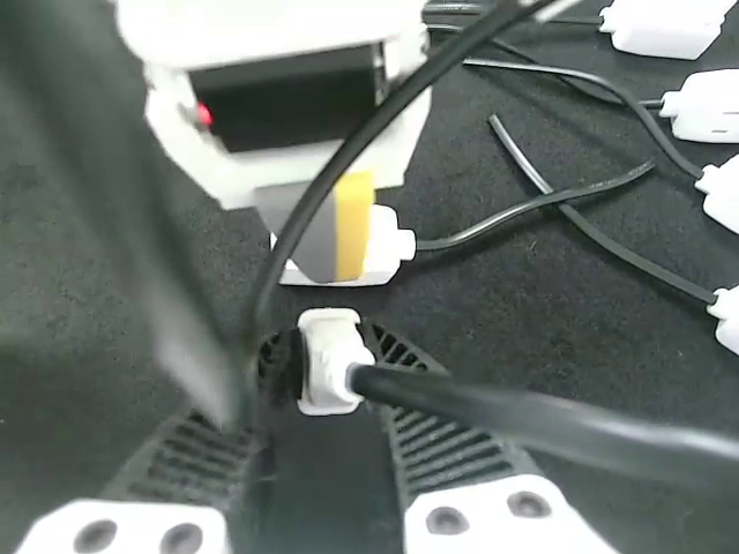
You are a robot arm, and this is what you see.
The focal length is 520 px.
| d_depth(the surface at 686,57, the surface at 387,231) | 2.8 inches |
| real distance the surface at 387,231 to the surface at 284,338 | 3.4 inches |
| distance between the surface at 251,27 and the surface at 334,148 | 1.1 inches |
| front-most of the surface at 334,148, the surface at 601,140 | the surface at 334,148 |
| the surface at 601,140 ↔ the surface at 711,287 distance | 3.2 inches |
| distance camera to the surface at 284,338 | 5.0 inches |
